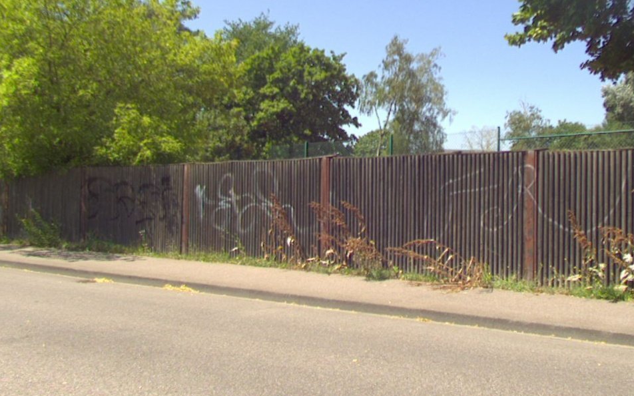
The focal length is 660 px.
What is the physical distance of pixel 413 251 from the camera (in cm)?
1042

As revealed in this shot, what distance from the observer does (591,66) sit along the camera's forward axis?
16494mm

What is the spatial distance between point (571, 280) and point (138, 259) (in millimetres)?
9395

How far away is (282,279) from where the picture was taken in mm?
11391

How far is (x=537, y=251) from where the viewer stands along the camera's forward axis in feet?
32.4

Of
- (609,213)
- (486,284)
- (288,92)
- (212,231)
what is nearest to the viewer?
(609,213)

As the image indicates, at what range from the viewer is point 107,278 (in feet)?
40.9

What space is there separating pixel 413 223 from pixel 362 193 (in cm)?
117

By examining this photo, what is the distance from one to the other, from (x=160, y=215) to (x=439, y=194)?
7.31 metres

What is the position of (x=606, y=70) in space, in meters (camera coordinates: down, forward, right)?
(-3.33, 17.32, 7.77)

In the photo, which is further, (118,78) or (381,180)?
(118,78)

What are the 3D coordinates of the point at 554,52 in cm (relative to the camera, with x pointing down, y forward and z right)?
(-364, 1673, 613)

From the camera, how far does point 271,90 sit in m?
64.3

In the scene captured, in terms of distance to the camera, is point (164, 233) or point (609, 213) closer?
point (609, 213)

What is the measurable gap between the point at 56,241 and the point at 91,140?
2901mm

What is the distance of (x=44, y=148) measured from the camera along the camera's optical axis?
52.8ft

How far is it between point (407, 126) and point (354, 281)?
69.0m

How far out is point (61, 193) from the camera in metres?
18.1

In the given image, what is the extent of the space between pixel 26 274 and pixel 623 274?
36.5ft

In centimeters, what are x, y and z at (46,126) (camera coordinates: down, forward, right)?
(-174, 1675, -667)

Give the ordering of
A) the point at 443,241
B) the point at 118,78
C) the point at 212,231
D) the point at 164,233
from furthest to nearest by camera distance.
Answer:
the point at 118,78
the point at 164,233
the point at 212,231
the point at 443,241

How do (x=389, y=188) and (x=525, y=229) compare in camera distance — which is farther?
(x=389, y=188)

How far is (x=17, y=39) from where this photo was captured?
16440mm
